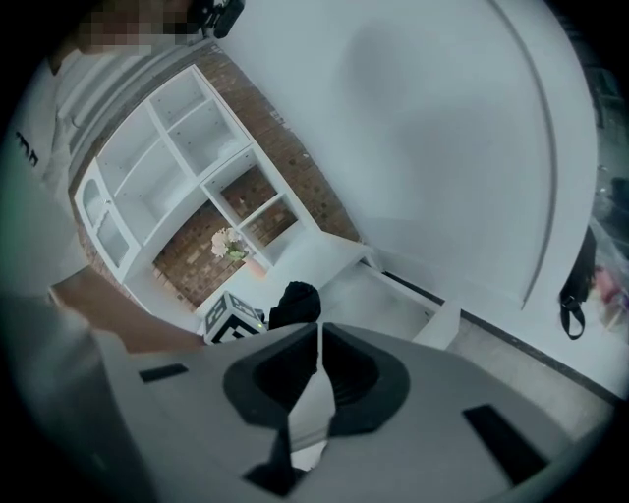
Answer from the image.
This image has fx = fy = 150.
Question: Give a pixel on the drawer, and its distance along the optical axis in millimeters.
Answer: (399, 294), 293 mm

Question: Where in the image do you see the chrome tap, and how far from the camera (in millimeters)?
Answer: I can't answer that: there isn't a chrome tap in the photo.

